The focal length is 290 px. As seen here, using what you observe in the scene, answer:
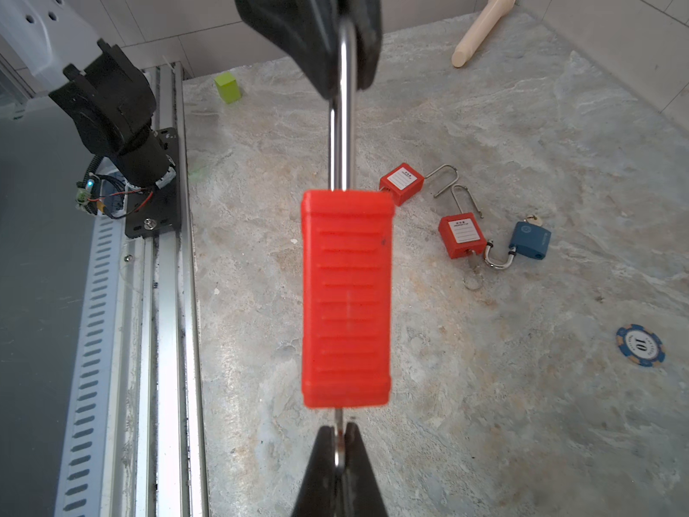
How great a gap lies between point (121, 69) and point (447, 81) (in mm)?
484

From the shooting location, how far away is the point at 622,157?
0.432 meters

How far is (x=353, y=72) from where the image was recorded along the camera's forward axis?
0.250ft

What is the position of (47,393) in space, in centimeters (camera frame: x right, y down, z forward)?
(-31.1, 13.1, 28.0)

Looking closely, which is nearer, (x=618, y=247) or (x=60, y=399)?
(x=60, y=399)

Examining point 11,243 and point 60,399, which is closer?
point 60,399

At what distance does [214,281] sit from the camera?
0.348m

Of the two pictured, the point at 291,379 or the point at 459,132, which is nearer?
the point at 291,379

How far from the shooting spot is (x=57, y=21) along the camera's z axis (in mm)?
279

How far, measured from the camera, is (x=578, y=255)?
35.5 centimetres

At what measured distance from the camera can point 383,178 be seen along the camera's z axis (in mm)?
395

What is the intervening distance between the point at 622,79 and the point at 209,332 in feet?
2.467

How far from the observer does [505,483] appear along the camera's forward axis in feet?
0.797

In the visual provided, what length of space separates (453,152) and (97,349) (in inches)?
20.21

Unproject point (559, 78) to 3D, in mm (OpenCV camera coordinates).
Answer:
(361, -282, 529)

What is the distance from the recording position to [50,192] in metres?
0.424

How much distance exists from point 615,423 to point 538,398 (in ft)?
0.210

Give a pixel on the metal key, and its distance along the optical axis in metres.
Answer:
(338, 428), 0.084 metres
